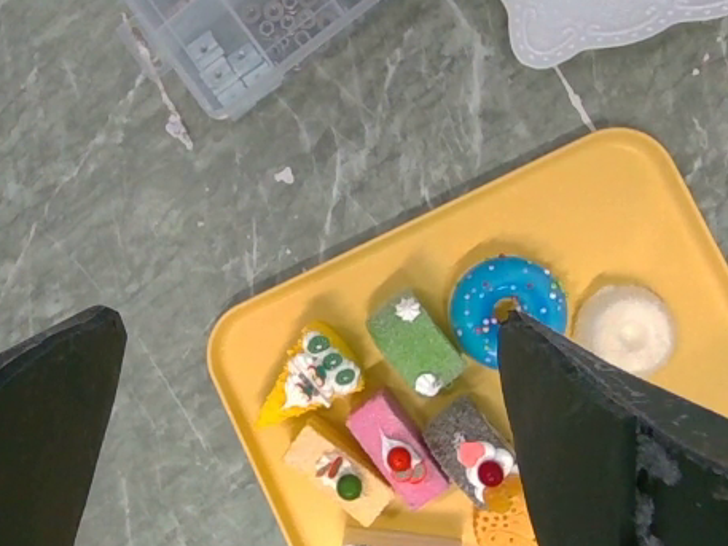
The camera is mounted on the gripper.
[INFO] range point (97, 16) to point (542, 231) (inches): 12.8
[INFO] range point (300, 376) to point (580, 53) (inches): 10.3
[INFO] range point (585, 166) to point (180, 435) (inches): 12.1
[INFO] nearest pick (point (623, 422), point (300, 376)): point (623, 422)
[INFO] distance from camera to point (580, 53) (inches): 16.7
